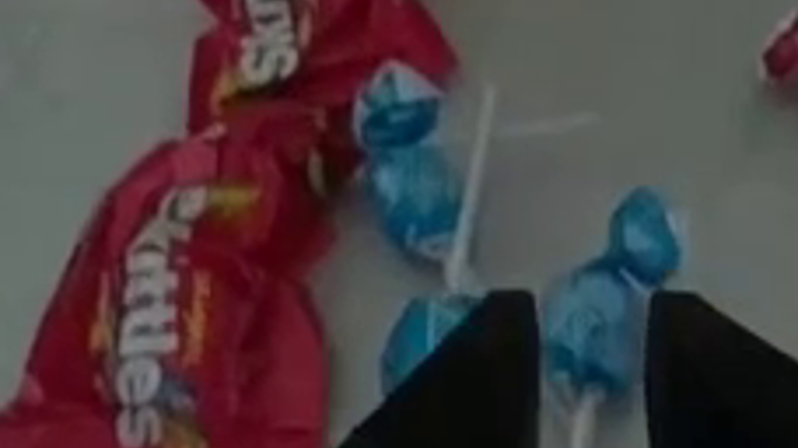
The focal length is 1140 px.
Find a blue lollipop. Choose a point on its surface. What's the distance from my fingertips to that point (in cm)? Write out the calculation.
Where the fingertips would meet: at (609, 352), depth ~ 11.0 cm
Blue lollipop: at (596, 327), depth ~ 20.0 cm
Ahead = object depth - fingertip depth = 20.0 - 11.0 = 9.0 cm
Right of the fingertips ~ 0.6 cm
Down from the fingertips ~ 1.1 cm
Distance = sqrt(ahead**2 + right**2 + down**2) = sqrt(9.0**2 + 0.6**2 + 1.1**2) = 9.1 cm
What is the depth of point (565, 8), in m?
0.281
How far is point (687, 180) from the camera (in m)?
0.239
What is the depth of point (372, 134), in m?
0.239
